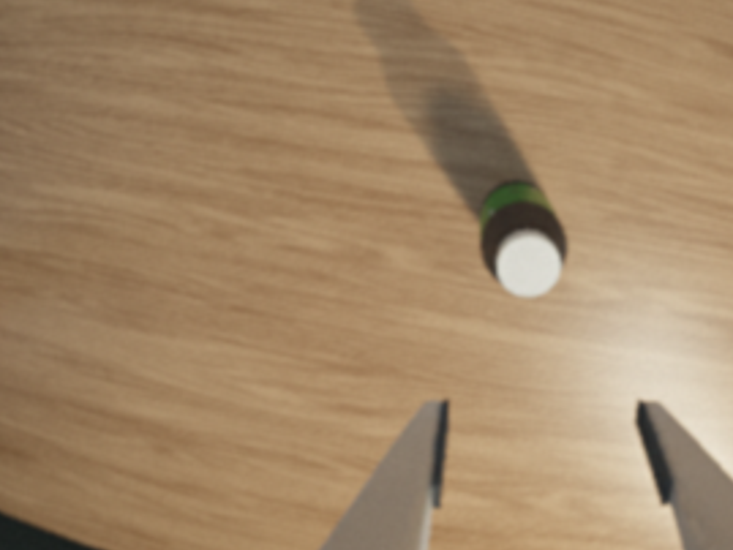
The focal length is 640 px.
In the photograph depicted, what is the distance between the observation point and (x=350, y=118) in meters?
0.407

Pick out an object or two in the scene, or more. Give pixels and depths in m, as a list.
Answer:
- bottle [521,232]: 0.309 m

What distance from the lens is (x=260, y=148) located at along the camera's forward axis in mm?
423

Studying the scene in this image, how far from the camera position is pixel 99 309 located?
0.485 m

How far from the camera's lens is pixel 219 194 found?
1.438 ft
